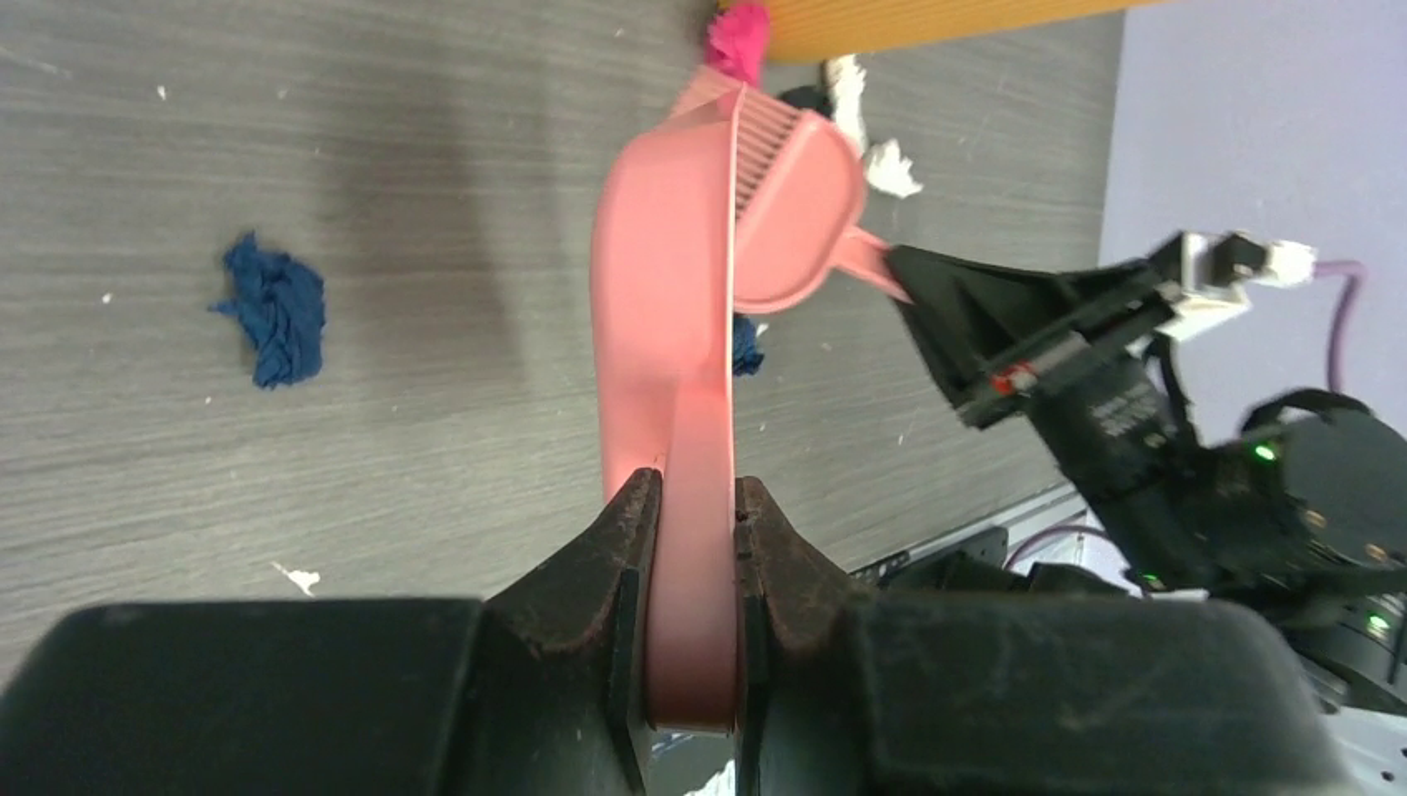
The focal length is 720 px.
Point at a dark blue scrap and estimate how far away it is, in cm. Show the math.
Location: (276, 307)
Endpoints: (235, 245), (314, 373)
Span in pixels = √((314 - 235)² + (373 - 245)²) = 150 px
Actual span ≈ 5.3 cm
Distance = focal length × actual span / span in pixels = 720 × 5.3 / 150 = 25.4 cm
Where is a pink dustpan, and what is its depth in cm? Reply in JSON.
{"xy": [661, 247], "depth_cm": 15.7}
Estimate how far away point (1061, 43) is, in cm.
64.1
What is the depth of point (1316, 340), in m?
0.661
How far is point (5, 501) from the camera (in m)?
0.232
